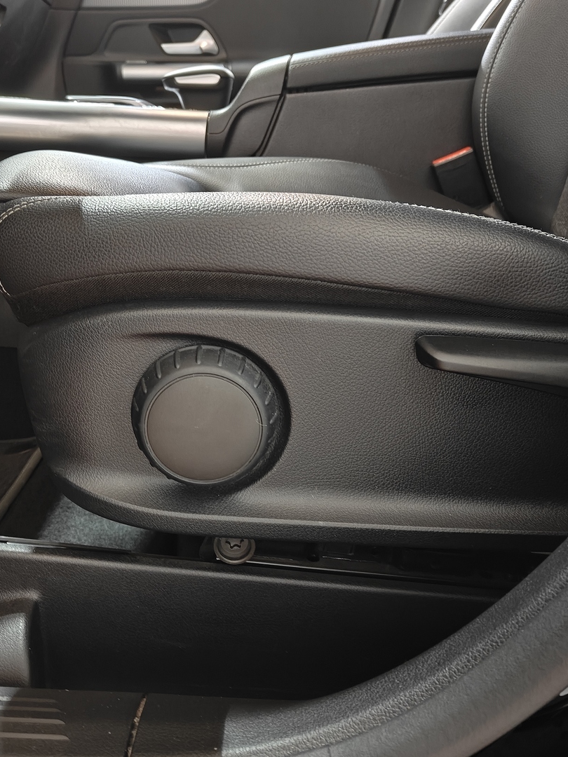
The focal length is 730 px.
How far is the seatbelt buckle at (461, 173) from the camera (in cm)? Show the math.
Endpoints: (461, 148), (481, 208)
Actual size ≈ 6.8 cm
Apparent size = √((481 − 461)² + (208 − 148)²) = 63 px
Depth = focal length × actual size ÷ apparent size = 730 × 6.8 ÷ 63 = 78.8 cm
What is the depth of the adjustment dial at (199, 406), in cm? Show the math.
Endpoints: (131, 415), (284, 415)
Actual size ≈ 8.6 cm
Apparent size = 284 − 131 = 153 px
Depth = focal length × actual size ÷ apparent size = 730 × 8.6 ÷ 153 = 41.0 cm
